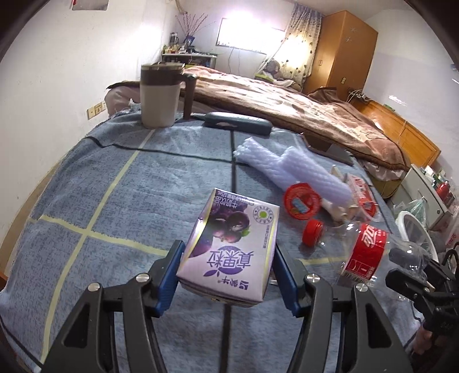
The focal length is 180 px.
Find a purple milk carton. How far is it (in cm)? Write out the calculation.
Position in the image: (230, 250)
Edges: (190, 235), (272, 260)
Span in pixels = √((272 − 190)² + (260 − 235)²) = 86 px
True span ≈ 5.1 cm
Distance = focal length × true span ÷ span in pixels = 180 × 5.1 ÷ 86 = 10.7 cm
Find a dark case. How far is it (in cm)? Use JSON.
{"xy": [238, 122], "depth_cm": 34.8}
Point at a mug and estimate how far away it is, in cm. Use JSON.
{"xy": [160, 94], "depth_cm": 26.5}
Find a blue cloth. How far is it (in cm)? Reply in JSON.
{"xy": [115, 186], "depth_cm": 19.0}
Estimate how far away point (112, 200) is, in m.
0.18
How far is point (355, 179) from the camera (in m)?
0.25
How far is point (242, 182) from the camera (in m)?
0.24
